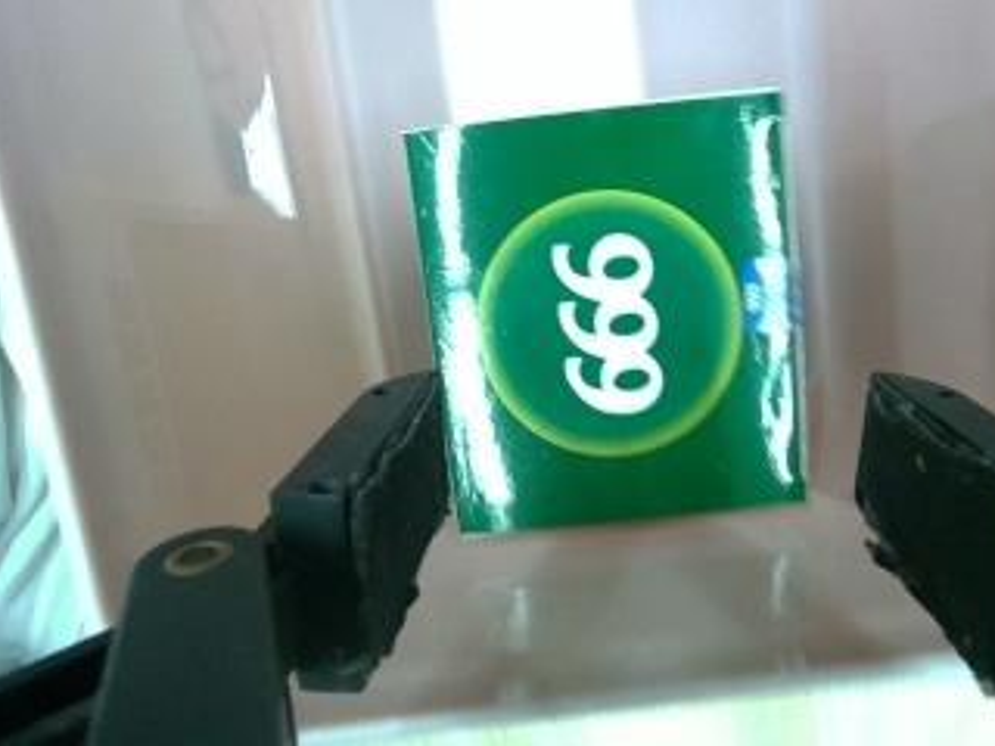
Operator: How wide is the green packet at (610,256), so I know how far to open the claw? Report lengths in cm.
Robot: 7.4
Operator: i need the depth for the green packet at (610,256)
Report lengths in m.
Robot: 0.135
